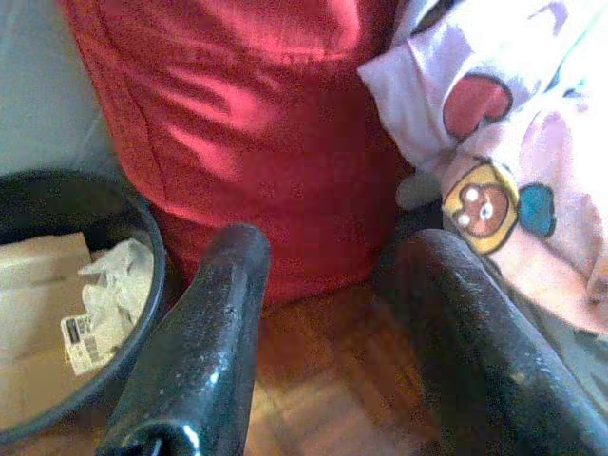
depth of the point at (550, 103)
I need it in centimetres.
about 34 centimetres

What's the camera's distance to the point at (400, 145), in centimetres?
about 40 centimetres

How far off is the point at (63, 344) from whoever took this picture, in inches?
about 20 inches

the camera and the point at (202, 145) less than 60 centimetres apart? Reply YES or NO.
YES

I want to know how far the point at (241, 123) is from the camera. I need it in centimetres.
about 37 centimetres

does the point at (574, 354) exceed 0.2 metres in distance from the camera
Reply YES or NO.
YES

